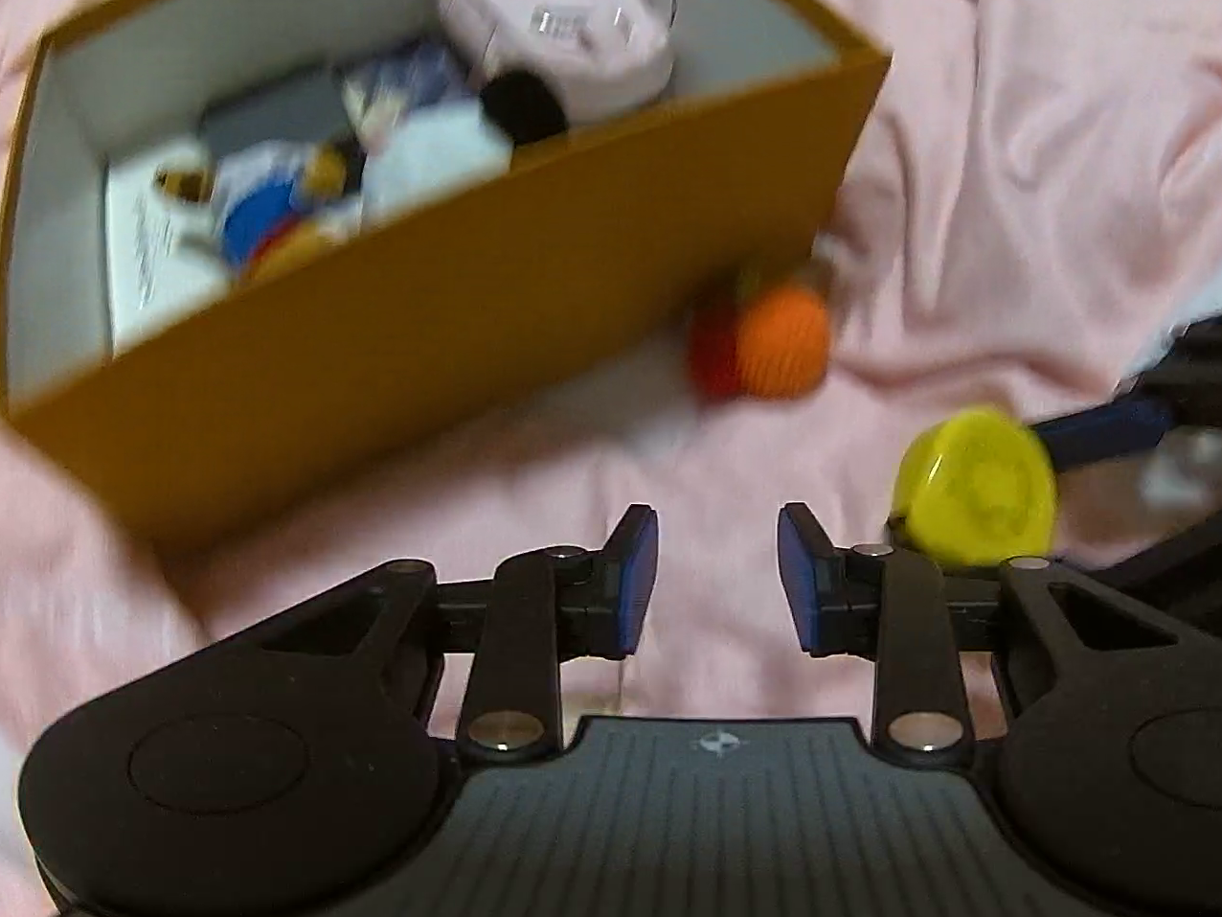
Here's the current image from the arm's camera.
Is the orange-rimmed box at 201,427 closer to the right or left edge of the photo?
Left
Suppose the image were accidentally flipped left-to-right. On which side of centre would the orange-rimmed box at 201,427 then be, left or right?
Right
